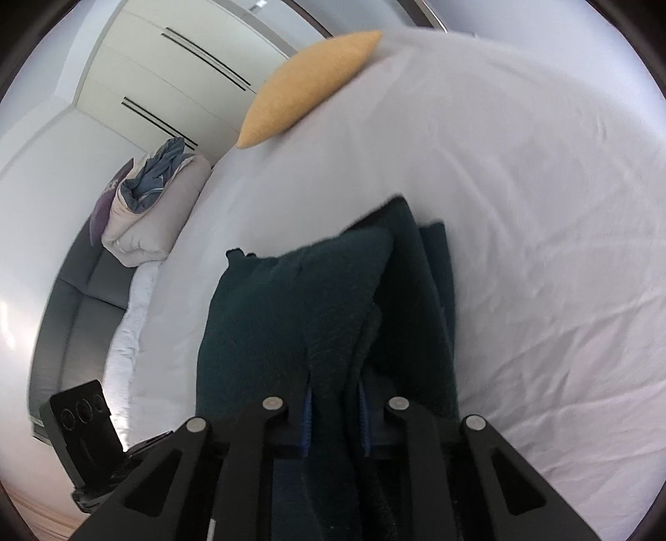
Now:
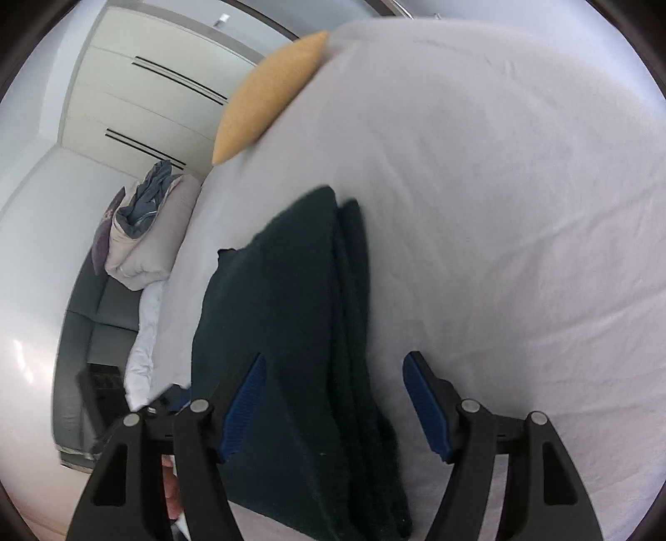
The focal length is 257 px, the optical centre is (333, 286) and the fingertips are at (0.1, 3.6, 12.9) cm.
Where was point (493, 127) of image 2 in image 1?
[594, 184]
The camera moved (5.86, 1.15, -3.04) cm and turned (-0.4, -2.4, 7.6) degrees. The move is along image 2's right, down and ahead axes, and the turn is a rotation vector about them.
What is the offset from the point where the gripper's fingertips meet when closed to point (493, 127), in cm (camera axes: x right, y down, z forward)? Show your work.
Same point in image 1: (594, 184)
Lens distortion: too large to triangulate
Estimated depth ≈ 11.1 cm
Right of the camera ≈ 9.8 cm
Down from the camera ≈ -9.8 cm
Offset = (right, down, depth) - fingertips = (9.8, -9.8, 11.1) - (0.1, 3.6, 12.9) = (9.7, -13.4, -1.8) cm
Would the fingertips close on that exact spot? no
